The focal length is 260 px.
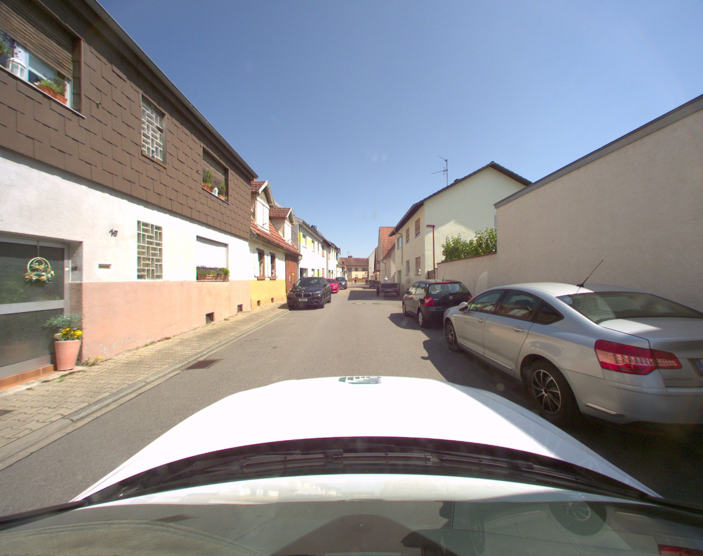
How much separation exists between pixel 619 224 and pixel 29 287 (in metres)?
9.74

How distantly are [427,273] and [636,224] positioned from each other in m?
12.9

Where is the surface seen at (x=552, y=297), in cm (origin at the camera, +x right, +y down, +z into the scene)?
(234, 25, 313)

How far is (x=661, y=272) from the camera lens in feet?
13.5

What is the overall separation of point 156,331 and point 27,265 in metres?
2.55

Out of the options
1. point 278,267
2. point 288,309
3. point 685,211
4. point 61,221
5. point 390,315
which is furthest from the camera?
point 278,267

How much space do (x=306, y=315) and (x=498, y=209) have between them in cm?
807

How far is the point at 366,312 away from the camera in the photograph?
11243 mm

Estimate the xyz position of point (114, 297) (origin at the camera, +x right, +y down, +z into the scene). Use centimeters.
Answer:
(-461, 40, 502)

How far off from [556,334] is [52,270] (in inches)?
278

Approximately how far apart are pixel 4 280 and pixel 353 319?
301 inches

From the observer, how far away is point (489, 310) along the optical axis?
413cm

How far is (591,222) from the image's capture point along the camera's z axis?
17.3 ft

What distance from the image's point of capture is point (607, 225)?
4.96m

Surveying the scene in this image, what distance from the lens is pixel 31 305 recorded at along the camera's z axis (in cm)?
392

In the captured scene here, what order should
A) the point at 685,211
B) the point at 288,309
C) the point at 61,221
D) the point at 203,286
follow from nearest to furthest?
1. the point at 685,211
2. the point at 61,221
3. the point at 203,286
4. the point at 288,309

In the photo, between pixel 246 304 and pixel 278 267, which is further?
pixel 278 267

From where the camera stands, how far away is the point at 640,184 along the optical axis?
438 centimetres

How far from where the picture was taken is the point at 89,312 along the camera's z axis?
453 centimetres

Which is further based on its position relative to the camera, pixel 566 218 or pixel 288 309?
pixel 288 309

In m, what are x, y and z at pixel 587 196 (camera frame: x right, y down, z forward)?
(4.71, -1.62, 5.37)

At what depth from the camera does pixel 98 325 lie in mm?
4685

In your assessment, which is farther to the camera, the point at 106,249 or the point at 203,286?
the point at 203,286
